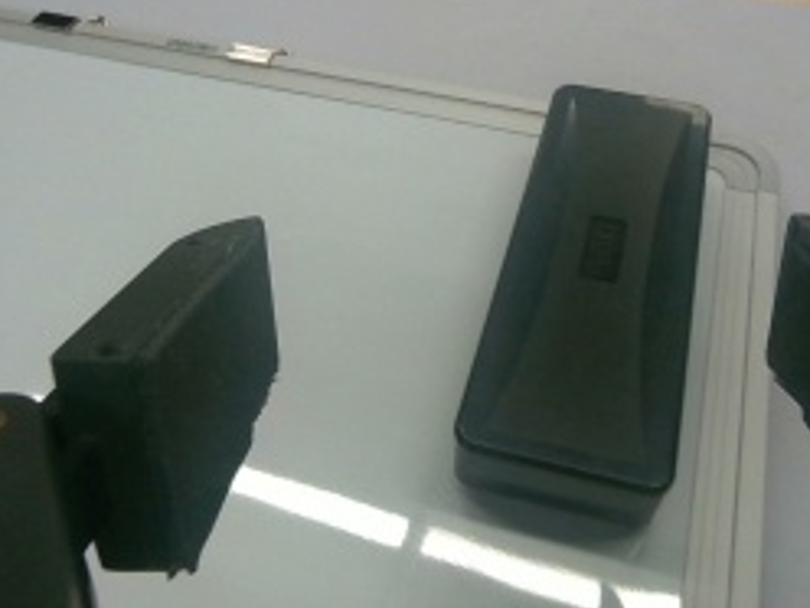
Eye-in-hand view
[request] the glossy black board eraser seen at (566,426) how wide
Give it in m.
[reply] 0.05 m
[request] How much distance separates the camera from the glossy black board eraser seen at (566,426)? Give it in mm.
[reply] 164 mm
